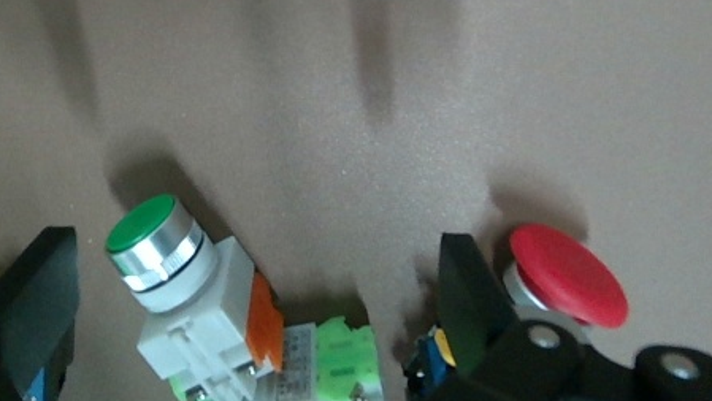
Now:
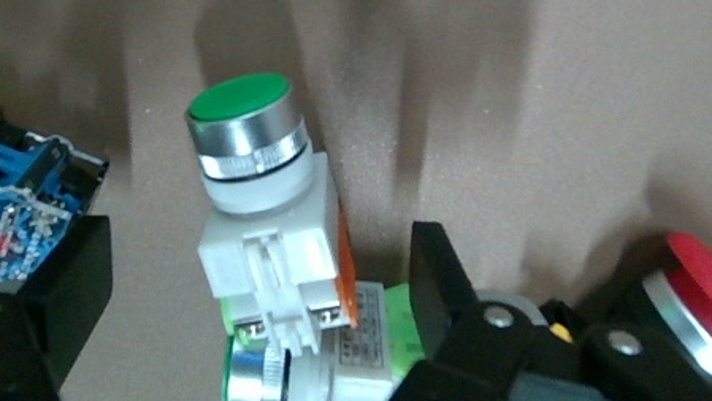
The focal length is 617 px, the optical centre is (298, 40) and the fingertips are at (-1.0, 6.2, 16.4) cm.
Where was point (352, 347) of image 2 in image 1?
[287, 386]
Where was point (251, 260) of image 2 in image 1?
[178, 345]
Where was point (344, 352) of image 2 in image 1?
[280, 391]
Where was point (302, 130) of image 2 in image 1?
[196, 230]
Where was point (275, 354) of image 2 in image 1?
out of view
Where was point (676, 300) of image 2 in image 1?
[522, 286]
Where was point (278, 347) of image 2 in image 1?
out of view
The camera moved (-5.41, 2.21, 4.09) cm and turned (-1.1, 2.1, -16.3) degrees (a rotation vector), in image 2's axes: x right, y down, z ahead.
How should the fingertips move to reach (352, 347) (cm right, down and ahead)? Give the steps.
In image 1: (287, 386)
Lens distortion: small
With the camera's turn undone = (287, 386) rotated by (1.1, -2.1, 16.3) degrees = (170, 352)
Shift in x = 170 − 352 = -182 px
Pixels from centre = 170 − 298 = -128 px
Depth = (focal length × move right − pixels from centre × move ahead) ÷ shift = (617 × (-5.41) − (-128) × 4.09) ÷ (-182) = (-3337.97 − (-523.52)) ÷ (-182) = -2814.45 ÷ (-182) = 15.5 cm
Right of the camera = (x − centre x) × depth ÷ focal length = (352 − 298) × 15.5 ÷ 617 = 1.4 cm
Down from the camera = (y − centre y) × depth ÷ focal length = (347 − 40) × 15.5 ÷ 617 = 7.7 cm
From the fingertips = (right, down, depth) − fingertips = (1.4, 7.7, 15.5) − (-1.0, 6.2, 16.4) = (2.4, 1.5, -0.9) cm
Would closing now pinch that exact spot? maybe
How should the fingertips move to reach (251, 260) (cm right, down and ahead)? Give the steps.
In image 1: (178, 345)
Lens distortion: small
With the camera's turn undone = (178, 345) rotated by (1.1, -2.1, 16.3) degrees = (76, 285)
Shift in x = 76 − 251 = -175 px
Pixels from centre = 76 − 298 = -222 px
Depth = (focal length × move right − pixels from centre × move ahead) ÷ shift = (617 × (-5.41) − (-222) × 4.09) ÷ (-175) = (-3337.97 − (-907.98)) ÷ (-175) = -2429.99 ÷ (-175) = 13.9 cm
Right of the camera = (x − centre x) × depth ÷ focal length = (251 − 298) × 13.9 ÷ 617 = -1.1 cm
Down from the camera = (y − centre y) × depth ÷ focal length = (260 − 40) × 13.9 ÷ 617 = 5.0 cm
From the fingertips = (right, down, depth) − fingertips = (-1.1, 5.0, 13.9) − (-1.0, 6.2, 16.4) = (-0.1, -1.2, -2.5) cm
Would closing now pinch that exact spot? maybe
